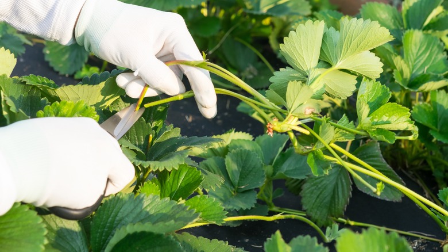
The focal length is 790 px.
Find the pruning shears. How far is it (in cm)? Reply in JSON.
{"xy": [117, 133], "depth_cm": 87.6}
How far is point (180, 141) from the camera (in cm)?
88.2
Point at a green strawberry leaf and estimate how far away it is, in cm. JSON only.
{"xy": [92, 93], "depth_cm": 91.3}
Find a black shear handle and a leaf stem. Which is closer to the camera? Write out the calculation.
Black shear handle: at (76, 212), depth ≈ 78.3 cm
Leaf stem: at (355, 224), depth ≈ 112.1 cm
Compare the depths: 78.3 < 112.1
Answer: black shear handle
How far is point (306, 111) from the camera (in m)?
0.864
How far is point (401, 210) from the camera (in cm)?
121.9
